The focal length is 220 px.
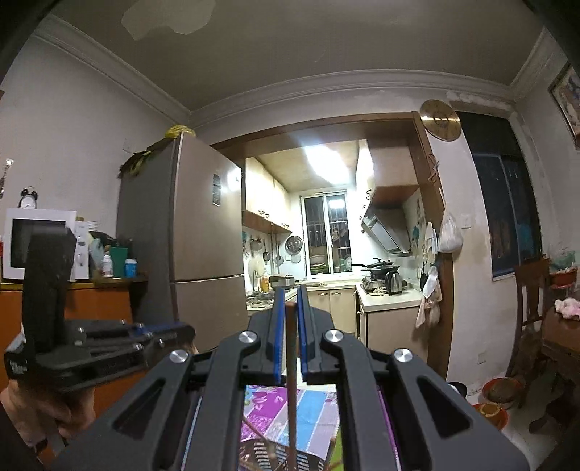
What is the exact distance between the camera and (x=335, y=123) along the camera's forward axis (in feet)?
4.595

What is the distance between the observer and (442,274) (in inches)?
46.98

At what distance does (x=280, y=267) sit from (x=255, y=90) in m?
2.710

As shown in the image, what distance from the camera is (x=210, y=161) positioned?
109.4 centimetres

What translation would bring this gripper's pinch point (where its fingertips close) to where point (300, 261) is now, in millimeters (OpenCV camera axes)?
(142, 314, 3460)

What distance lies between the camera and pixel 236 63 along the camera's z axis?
1.212m

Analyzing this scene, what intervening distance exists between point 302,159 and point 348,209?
4.564 feet

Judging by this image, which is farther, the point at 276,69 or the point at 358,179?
the point at 358,179

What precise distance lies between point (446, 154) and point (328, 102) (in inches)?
37.25

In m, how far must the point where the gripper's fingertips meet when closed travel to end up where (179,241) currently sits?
0.882

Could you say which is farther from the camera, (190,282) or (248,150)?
(248,150)

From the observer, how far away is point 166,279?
2.773ft

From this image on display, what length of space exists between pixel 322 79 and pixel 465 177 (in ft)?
4.274

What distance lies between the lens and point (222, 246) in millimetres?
1169

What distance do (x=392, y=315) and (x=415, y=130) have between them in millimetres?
1369

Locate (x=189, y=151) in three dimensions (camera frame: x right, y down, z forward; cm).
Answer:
(-49.7, -43.1, 94.2)

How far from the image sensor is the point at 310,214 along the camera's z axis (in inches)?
146.88

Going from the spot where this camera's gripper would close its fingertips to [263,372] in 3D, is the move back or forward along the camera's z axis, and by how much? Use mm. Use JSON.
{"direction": "back", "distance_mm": 69}

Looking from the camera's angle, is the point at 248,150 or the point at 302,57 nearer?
the point at 302,57

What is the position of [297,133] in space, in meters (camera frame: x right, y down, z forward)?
(0.042, -0.784, 1.520)

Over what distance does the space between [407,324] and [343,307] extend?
1529mm

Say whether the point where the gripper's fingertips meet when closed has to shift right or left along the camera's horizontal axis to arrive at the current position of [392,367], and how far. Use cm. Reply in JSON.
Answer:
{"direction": "right", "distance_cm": 3.1}

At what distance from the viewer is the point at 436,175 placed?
1.200 meters

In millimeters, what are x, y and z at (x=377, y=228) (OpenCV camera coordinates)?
(1020, -133, 2503)

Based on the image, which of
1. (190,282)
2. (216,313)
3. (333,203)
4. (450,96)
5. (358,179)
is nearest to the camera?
(190,282)

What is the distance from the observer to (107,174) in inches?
38.52

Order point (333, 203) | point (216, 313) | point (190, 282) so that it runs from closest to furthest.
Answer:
point (190, 282) < point (216, 313) < point (333, 203)
